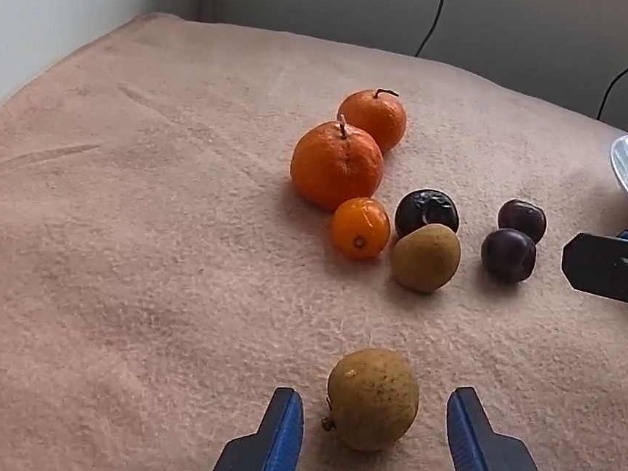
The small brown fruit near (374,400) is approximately 1 inch in width.
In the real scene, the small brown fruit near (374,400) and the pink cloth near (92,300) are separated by 4 inches, point to point.
